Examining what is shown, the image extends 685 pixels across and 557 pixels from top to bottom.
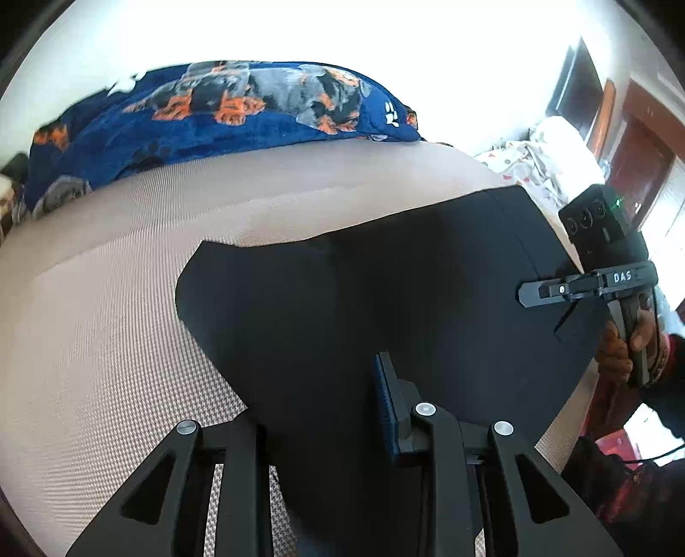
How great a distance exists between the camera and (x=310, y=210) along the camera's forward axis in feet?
0.908

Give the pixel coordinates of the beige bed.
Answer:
(107,300)

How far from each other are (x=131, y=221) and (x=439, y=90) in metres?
0.819

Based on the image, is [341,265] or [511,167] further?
[511,167]

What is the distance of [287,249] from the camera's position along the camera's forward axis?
0.615ft

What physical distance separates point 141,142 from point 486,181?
0.685 m

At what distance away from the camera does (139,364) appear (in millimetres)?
132

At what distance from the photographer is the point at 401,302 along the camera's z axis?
165mm

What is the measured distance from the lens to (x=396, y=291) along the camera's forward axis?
170 mm

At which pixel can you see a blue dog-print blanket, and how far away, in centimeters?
[214, 110], 28.9 centimeters

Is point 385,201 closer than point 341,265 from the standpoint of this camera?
No

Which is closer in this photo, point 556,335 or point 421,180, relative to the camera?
point 556,335

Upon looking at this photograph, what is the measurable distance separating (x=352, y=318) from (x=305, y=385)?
0.161 ft

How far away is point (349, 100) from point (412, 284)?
1.313 ft

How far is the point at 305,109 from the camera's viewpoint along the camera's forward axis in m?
0.355

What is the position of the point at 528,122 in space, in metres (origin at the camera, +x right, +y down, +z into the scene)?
(0.876, -0.790, 0.814)

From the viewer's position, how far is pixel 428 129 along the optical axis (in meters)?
0.678

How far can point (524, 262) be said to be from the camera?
179 millimetres

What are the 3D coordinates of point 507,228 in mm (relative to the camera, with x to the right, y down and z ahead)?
(141, -53, 189)
